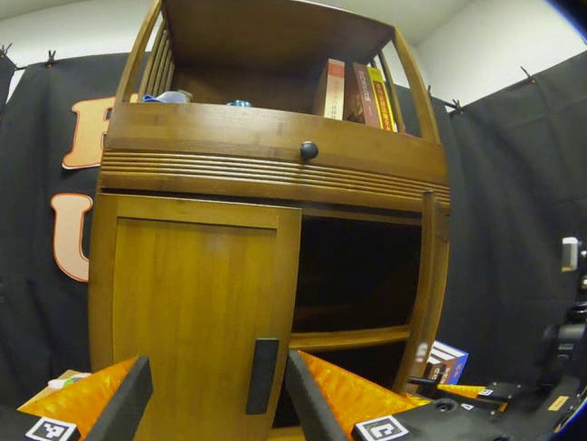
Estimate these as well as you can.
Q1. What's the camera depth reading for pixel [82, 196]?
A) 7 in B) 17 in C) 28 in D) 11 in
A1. C) 28 in

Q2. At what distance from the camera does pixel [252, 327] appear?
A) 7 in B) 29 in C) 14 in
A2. C) 14 in

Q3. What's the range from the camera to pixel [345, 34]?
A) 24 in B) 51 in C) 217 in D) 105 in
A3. A) 24 in

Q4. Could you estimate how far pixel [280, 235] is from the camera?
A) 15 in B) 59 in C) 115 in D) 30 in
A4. A) 15 in

